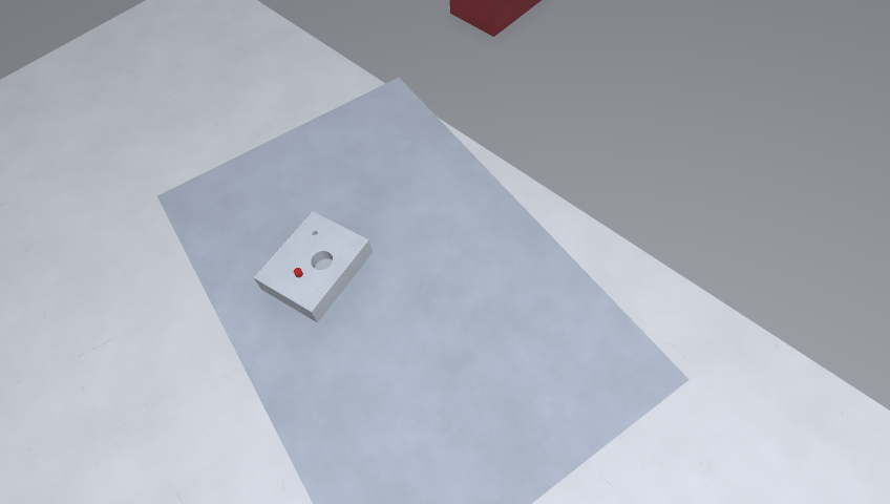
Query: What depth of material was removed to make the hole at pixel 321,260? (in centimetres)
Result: 1.5 cm.
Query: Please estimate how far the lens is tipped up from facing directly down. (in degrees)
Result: 32 degrees.
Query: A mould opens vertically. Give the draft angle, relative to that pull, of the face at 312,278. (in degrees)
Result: 90 degrees.
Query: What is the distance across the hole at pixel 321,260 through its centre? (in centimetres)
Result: 2.1 cm.
